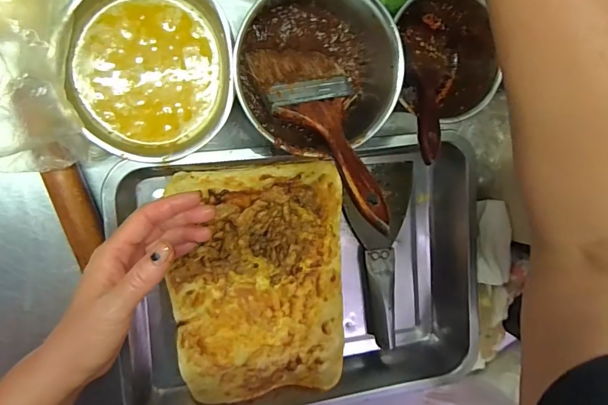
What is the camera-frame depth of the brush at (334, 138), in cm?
36.2
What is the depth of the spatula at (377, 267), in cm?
46.7
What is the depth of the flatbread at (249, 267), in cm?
43.7
